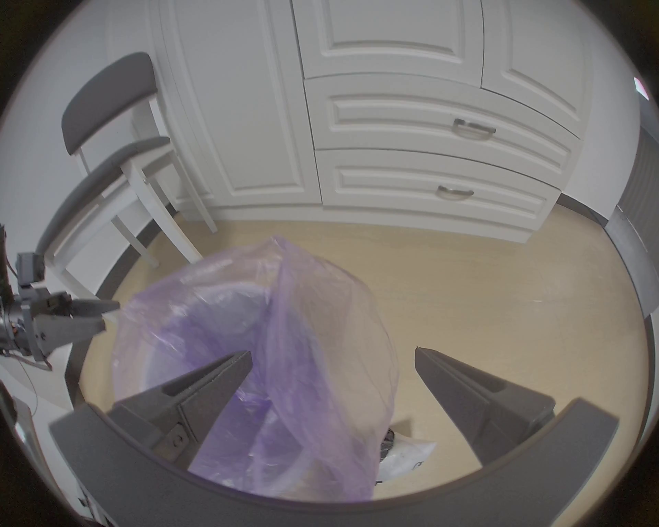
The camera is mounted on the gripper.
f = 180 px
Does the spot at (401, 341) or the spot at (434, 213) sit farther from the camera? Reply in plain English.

In terms of distance to the camera, between the spot at (401, 341) and the spot at (434, 213) the larger belongs to the spot at (434, 213).

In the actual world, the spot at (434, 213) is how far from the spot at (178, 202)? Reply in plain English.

Between the spot at (434, 213) and the spot at (178, 202), the distance is 1080 millimetres.

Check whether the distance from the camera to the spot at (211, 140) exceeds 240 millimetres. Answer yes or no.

Yes

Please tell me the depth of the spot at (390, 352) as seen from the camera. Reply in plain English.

From the viewpoint of this photo, the spot at (390, 352) is 342 millimetres away.

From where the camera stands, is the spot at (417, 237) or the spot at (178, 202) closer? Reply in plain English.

Depth-wise, of the spot at (417, 237) and the spot at (178, 202), the nearer is the spot at (417, 237).

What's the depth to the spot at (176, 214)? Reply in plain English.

From the viewpoint of this photo, the spot at (176, 214) is 893 millimetres away.

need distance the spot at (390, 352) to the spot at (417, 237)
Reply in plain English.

The segment joining the spot at (390, 352) and the spot at (417, 237) has a length of 380 millimetres.

